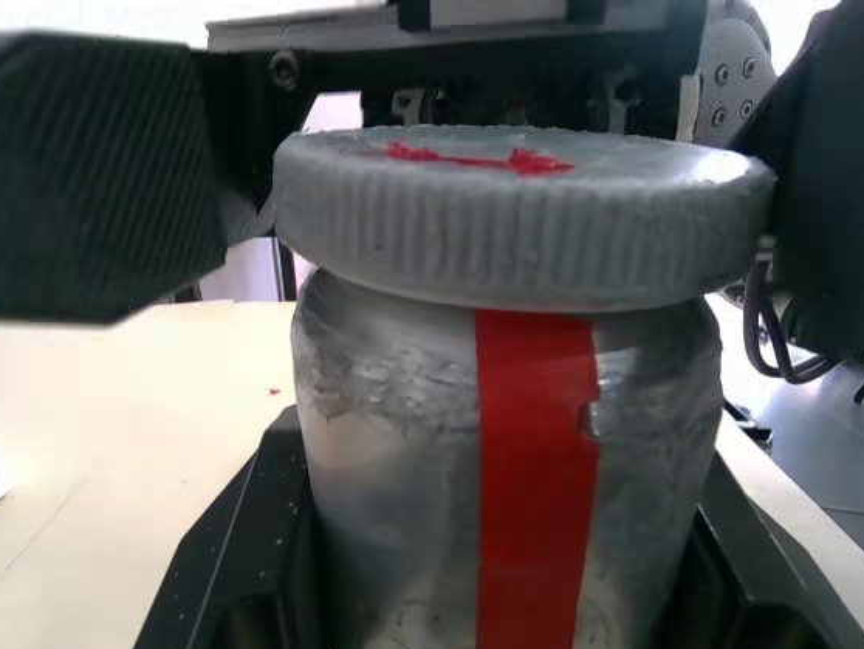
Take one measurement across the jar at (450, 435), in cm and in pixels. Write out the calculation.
Physical size ≈ 4.1 cm
Edge pixels: (302, 435), (714, 435)
Size in pixels = 714 − 302 = 412 px
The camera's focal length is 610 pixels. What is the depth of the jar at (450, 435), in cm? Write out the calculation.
Distance = focal length × physical size ÷ size in pixels = 610 × 4.1 ÷ 412 = 6.1 cm
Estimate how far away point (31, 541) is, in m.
0.304
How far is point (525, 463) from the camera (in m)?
0.054
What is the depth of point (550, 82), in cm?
8.4
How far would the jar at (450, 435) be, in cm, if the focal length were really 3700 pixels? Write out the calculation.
Distance = focal length × physical size ÷ size in pixels = 3700 × 4.1 ÷ 412 = 36.8 cm
